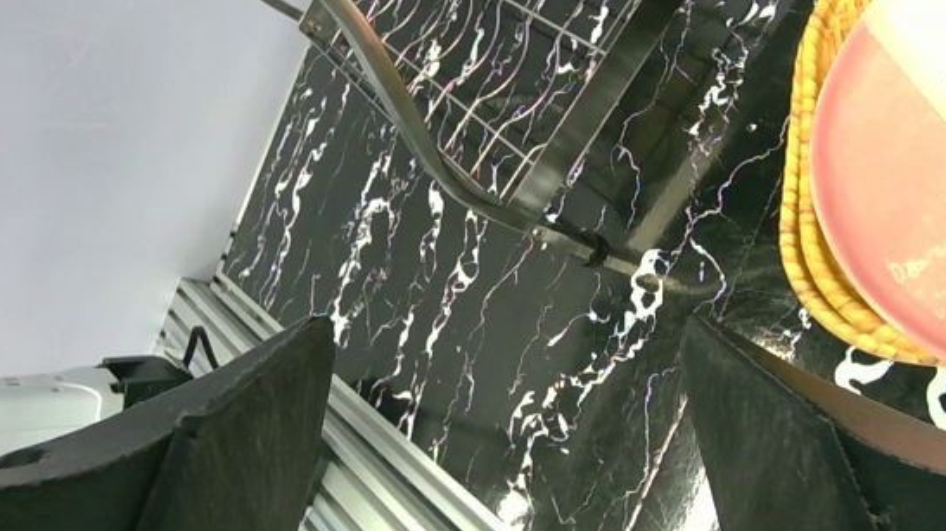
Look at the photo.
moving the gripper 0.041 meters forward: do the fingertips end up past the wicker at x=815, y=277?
Nope
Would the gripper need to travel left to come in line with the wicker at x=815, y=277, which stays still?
Nope
